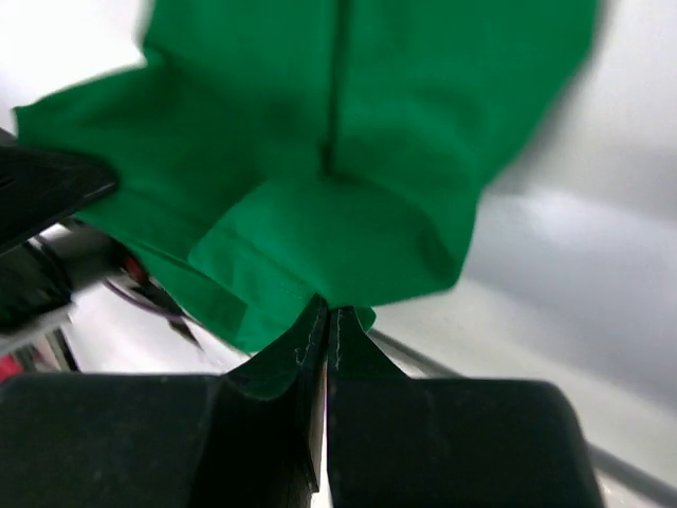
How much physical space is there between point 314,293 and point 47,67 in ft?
1.250

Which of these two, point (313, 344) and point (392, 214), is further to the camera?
point (392, 214)

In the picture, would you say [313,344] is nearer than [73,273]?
Yes

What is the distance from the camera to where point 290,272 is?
16.0 centimetres

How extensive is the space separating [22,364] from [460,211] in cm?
135.2

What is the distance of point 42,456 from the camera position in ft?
0.098

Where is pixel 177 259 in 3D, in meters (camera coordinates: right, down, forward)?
(-0.081, 0.004, 0.196)

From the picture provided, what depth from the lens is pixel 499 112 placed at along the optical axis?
0.160 meters

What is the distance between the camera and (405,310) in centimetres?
24.7

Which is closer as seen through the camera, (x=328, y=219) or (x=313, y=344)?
(x=313, y=344)

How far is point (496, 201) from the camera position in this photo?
0.187 m

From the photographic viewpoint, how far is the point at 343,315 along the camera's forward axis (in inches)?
4.67

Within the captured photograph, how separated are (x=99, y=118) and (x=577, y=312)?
0.780 feet

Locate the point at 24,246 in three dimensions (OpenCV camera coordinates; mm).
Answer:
(-277, -4, 351)

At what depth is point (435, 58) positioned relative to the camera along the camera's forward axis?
161 millimetres

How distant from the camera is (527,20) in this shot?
0.472 feet

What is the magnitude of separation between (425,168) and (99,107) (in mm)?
153

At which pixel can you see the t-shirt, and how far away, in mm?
(349, 138), 195 mm
